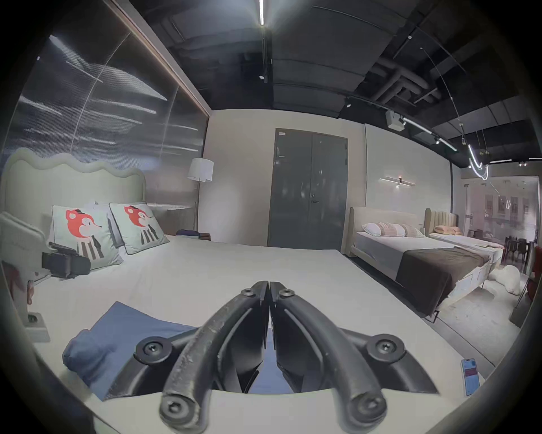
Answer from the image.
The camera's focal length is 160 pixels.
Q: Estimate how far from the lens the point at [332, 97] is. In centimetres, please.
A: Approx. 209.5 centimetres
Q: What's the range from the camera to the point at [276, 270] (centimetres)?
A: Approx. 85.8 centimetres
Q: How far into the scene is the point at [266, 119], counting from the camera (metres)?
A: Approx. 2.741 metres
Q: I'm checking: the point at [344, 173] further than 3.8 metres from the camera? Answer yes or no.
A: No
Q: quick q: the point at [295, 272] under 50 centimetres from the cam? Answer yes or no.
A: No
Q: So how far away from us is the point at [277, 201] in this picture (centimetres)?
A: Approx. 286.7 centimetres
